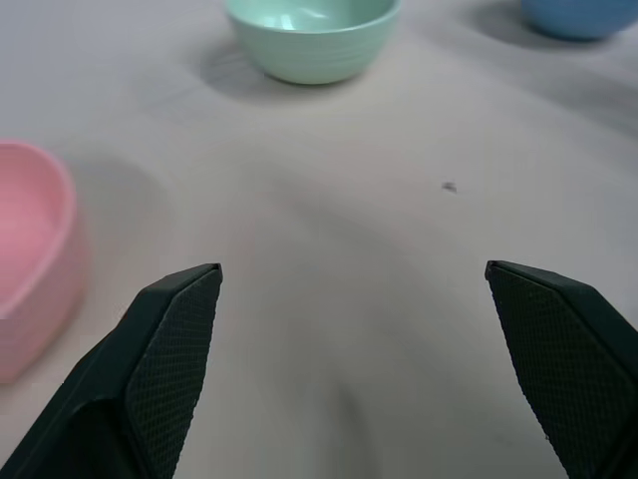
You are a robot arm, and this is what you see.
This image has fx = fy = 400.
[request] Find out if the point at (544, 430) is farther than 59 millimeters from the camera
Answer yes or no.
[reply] yes
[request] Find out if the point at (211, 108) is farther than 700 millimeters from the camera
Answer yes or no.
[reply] no
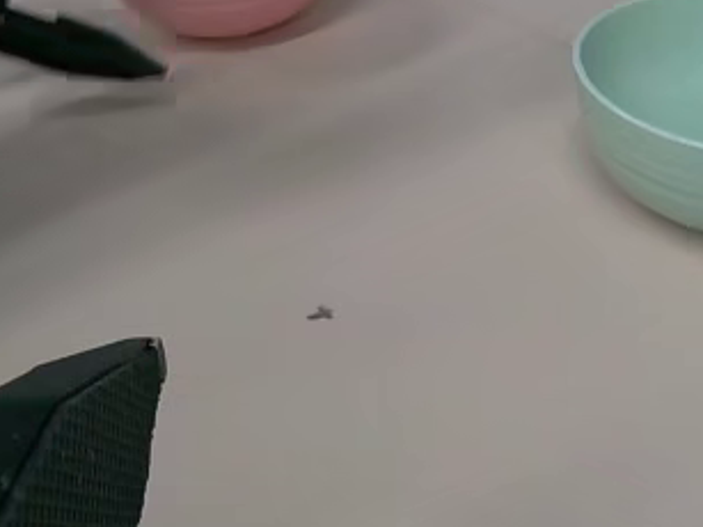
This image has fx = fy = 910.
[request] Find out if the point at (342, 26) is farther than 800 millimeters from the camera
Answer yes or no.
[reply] no
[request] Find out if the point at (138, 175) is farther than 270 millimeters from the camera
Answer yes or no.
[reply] yes
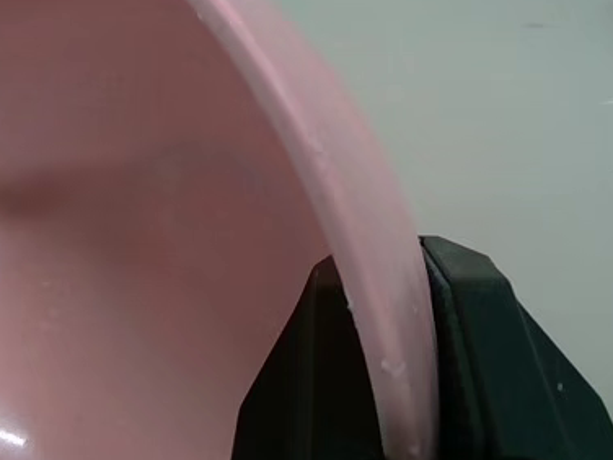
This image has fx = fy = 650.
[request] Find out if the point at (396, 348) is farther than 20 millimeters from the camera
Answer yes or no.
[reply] yes
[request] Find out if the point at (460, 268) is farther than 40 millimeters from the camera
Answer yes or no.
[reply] yes
